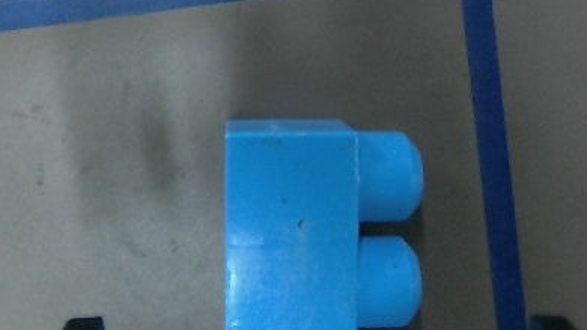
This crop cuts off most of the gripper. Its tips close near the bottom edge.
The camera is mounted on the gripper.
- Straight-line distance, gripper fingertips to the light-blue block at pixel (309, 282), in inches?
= 1.4
